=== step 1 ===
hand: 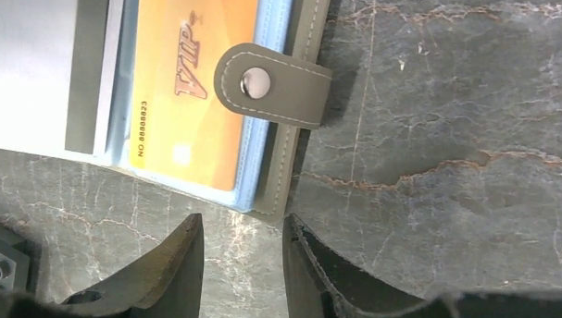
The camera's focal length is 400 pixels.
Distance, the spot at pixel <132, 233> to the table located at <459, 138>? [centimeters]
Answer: It's about 15.2 cm.
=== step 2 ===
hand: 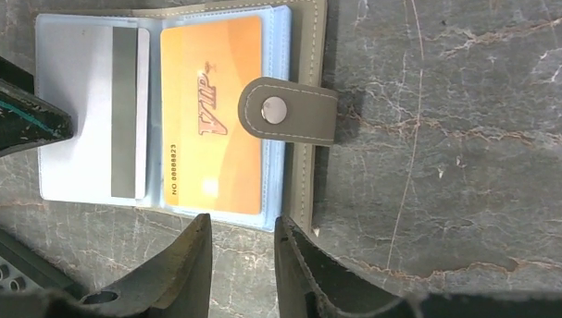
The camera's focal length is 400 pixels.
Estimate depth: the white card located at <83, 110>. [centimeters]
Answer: I'd estimate 19.7 cm.
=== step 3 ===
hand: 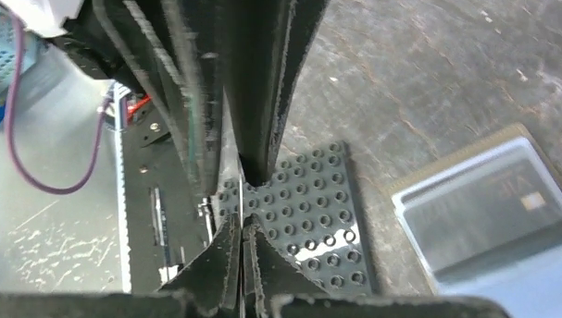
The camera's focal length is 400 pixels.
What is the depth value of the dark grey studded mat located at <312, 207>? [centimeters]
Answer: It's about 33.0 cm away.
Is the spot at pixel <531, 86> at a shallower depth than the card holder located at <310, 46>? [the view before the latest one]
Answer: Yes
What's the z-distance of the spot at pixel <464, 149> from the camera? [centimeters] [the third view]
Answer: Close to 30.9 cm.
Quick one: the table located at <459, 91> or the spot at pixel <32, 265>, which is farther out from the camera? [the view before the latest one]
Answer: The spot at pixel <32, 265> is the farther one.
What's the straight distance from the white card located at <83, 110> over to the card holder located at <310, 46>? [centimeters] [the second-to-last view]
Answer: Looks like 11.8 cm.
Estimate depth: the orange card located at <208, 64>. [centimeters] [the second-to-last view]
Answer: 18.1 cm.
